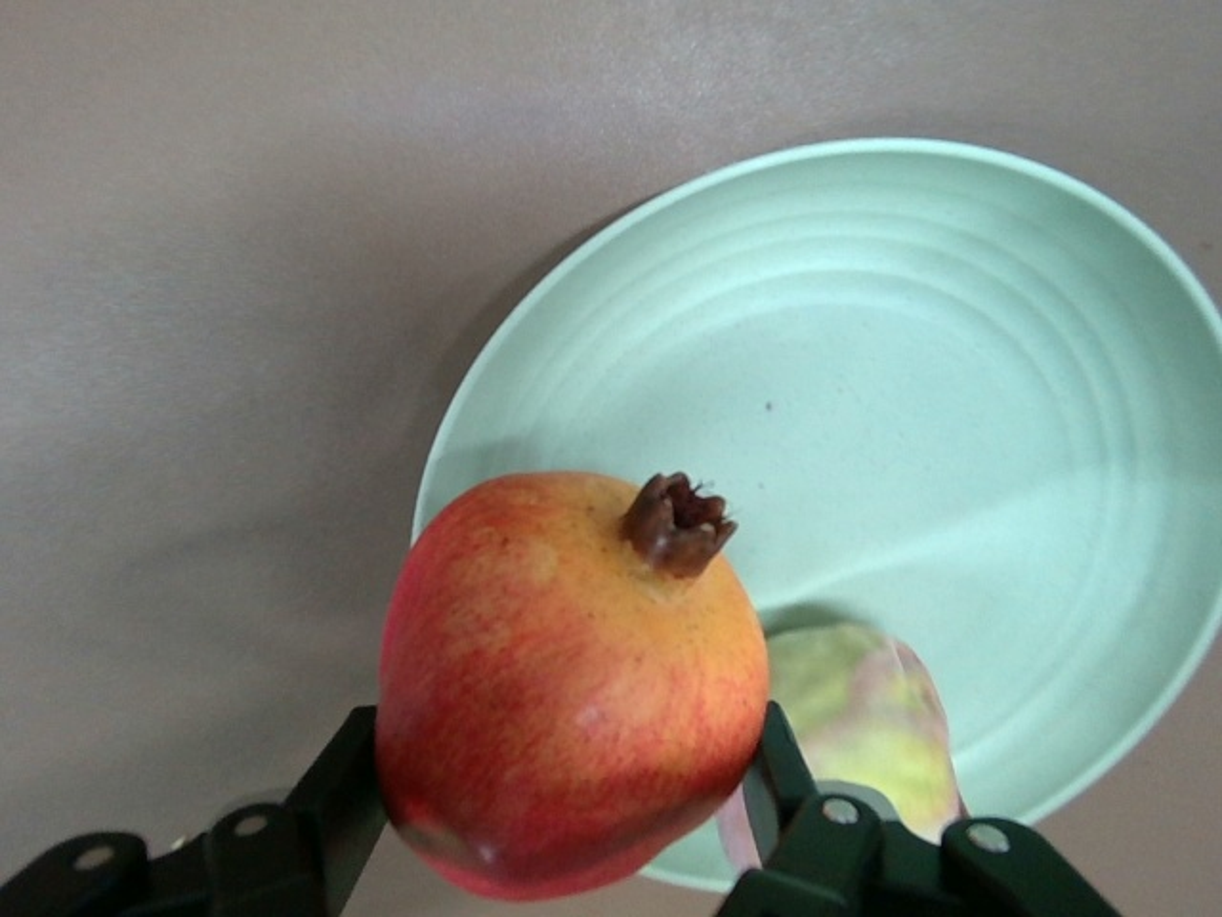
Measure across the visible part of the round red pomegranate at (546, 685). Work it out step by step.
True span ≈ 6.6 cm
Edges: (380, 685), (768, 685)
Span in the image = 768 − 380 = 388 px
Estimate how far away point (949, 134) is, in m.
0.185
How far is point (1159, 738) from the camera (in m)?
0.261
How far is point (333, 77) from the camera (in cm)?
17.2
